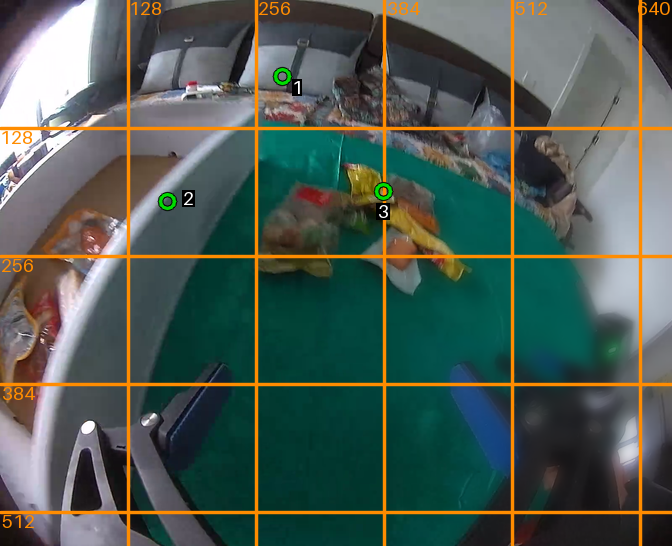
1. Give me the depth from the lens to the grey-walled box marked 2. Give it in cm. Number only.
15.4
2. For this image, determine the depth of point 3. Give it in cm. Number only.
35.6
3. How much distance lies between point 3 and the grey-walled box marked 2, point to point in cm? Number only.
28.9
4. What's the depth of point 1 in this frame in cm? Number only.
86.6
